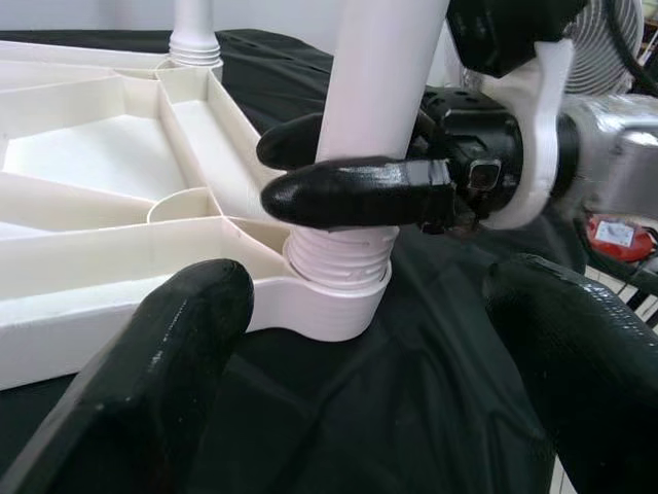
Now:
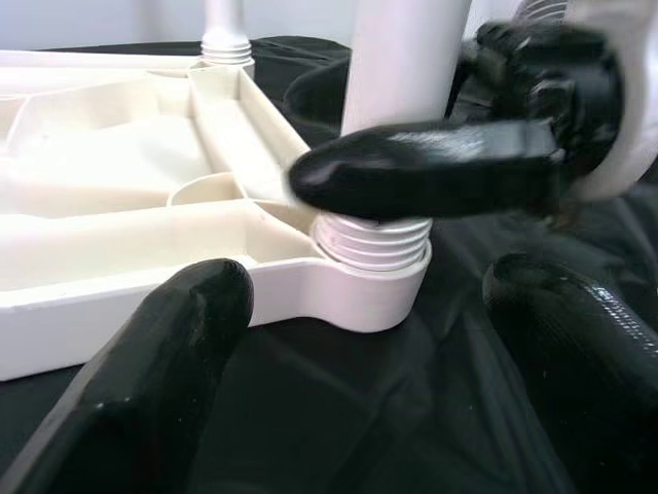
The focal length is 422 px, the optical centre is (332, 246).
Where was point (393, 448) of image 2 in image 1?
[351, 450]
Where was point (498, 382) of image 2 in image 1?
[445, 387]
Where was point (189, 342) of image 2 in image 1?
on the gripper
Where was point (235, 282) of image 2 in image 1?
on the gripper
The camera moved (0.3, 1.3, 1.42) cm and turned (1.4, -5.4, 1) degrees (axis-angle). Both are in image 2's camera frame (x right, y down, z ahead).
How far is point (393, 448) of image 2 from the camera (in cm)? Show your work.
In image 1: (351, 450)
Lens distortion: small
Corrected for the turn = (351, 450) rotated by (-1.4, 5.4, -1) degrees = (395, 464)
Disparity in y = 464 − 448 = 16 px
Pixels from centre = 464 − 246 = 218 px
Depth = (focal length × move down − pixels from centre × move ahead) ÷ disparity = (422 × 1.3 − 218 × 1.42) ÷ 16 = (548.6 − 309.56) ÷ 16 = 239.04 ÷ 16 = 14.9 cm
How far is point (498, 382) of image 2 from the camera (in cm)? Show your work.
In image 1: (445, 387)
Lens distortion: small
Corrected for the turn = (445, 387) rotated by (-1.4, 5.4, -1) degrees = (493, 401)
Disparity in y = 401 − 382 = 19 px
Pixels from centre = 401 − 246 = 155 px
Depth = (focal length × move down − pixels from centre × move ahead) ÷ disparity = (422 × 1.3 − 155 × 1.42) ÷ 19 = (548.6 − 220.1) ÷ 19 = 328.5 ÷ 19 = 17.3 cm
